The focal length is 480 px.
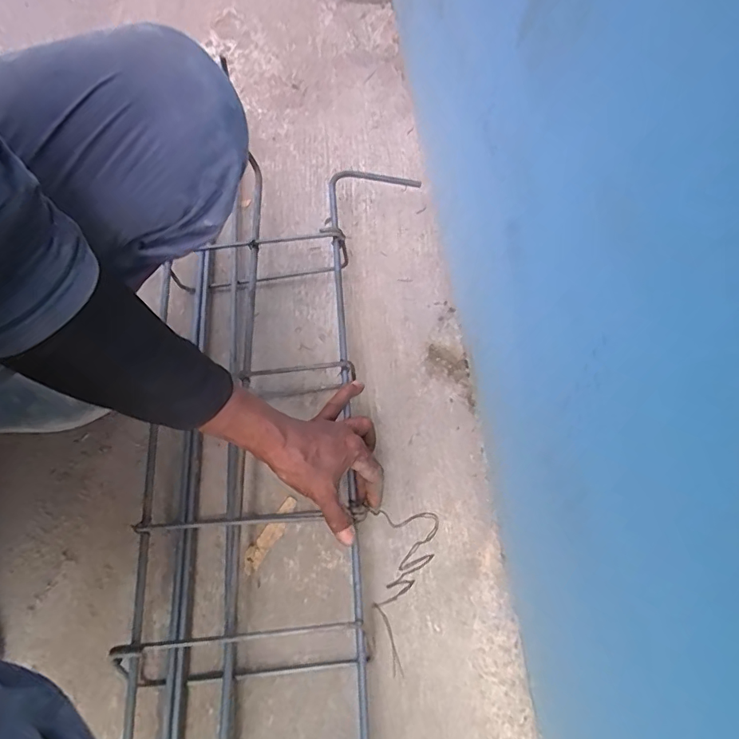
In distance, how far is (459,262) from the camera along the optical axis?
0.614m

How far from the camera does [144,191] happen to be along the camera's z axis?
14.31 inches

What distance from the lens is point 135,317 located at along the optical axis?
1.227 feet

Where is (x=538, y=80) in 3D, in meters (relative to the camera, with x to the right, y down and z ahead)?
(0.121, -0.208, 0.345)

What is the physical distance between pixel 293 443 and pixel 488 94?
1.286 feet

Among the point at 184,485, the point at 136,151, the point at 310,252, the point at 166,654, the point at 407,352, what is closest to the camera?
the point at 136,151

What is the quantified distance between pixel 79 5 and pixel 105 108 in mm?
881

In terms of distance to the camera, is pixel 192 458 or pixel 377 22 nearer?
pixel 192 458

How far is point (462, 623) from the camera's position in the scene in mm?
506

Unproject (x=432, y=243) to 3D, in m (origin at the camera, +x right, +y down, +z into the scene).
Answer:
(0.090, -0.181, 0.685)

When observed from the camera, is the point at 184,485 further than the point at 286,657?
Yes

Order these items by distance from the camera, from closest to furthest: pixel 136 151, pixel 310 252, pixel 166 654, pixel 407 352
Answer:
pixel 136 151 < pixel 166 654 < pixel 407 352 < pixel 310 252

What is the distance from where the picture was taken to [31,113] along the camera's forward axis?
0.323m

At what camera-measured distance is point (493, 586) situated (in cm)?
51.7

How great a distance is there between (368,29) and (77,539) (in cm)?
94.5

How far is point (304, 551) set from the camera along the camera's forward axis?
0.540 metres

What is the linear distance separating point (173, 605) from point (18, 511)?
217 millimetres

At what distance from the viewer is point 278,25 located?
2.918ft

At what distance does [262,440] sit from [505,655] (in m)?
0.335

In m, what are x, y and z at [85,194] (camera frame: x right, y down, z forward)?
(-0.207, -0.128, 0.350)

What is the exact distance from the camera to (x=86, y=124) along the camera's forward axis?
0.331 meters

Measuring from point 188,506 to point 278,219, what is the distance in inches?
16.84
